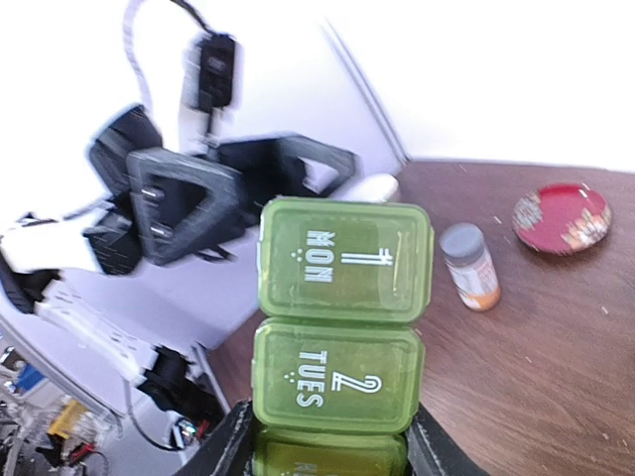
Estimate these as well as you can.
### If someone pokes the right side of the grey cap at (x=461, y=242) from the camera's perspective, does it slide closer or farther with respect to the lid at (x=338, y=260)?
closer

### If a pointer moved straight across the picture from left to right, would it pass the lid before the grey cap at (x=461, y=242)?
yes

